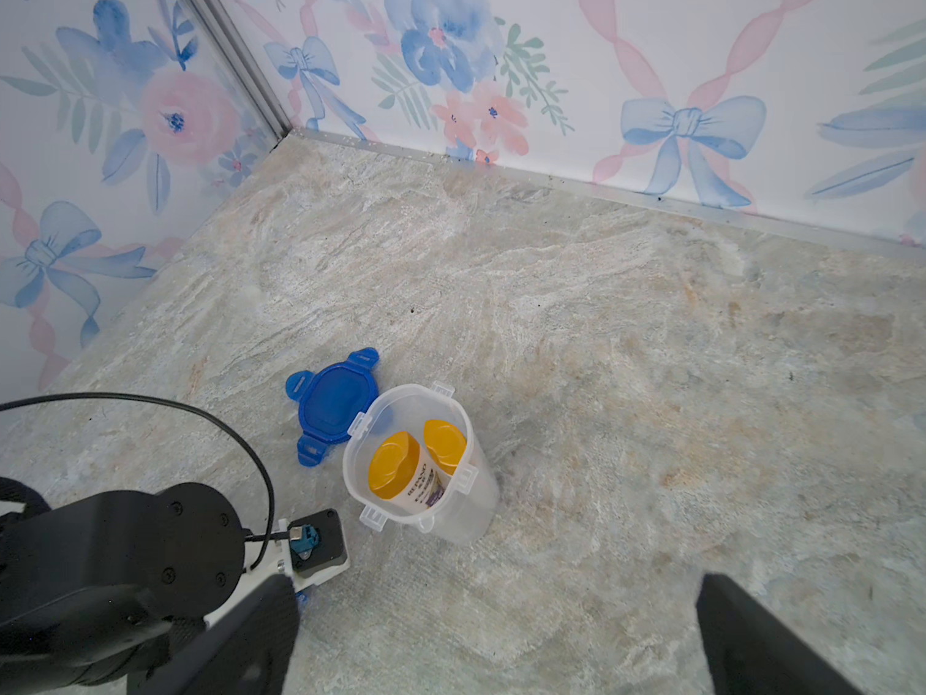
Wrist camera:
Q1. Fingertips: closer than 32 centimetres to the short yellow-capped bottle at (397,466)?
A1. yep

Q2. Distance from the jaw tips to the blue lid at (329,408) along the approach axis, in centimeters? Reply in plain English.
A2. The remaining forward travel before the fingers are even with the blue lid at (329,408) is 30.3 centimetres.

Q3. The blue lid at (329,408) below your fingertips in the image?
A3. Nope.

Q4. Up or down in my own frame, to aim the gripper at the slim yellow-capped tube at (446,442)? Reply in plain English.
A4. For pointing at the slim yellow-capped tube at (446,442), the required vertical shift in the gripper's own frame is down.

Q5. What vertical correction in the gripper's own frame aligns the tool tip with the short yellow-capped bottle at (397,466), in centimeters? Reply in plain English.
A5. The up/down offset of the short yellow-capped bottle at (397,466) from the tool axis, in gripper coordinates, is 9.1 centimetres down.

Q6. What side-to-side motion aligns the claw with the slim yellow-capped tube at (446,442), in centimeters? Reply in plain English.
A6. Taken left-right from the claw, the slim yellow-capped tube at (446,442) is located 4.1 centimetres left.

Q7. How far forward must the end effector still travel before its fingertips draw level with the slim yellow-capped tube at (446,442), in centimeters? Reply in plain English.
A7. Only counting the approach direction, the slim yellow-capped tube at (446,442) is forward of the fingertip plane by 15.9 centimetres.

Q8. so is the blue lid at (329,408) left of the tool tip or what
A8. yep

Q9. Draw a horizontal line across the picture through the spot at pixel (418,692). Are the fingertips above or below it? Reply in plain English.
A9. In the picture, the fingertips are above the spot at pixel (418,692).

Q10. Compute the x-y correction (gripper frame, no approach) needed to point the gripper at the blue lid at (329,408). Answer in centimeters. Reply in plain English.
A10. Aligning the claw with the blue lid at (329,408) in the end effector's frame takes 18.7 centimetres left and 14.7 centimetres down.

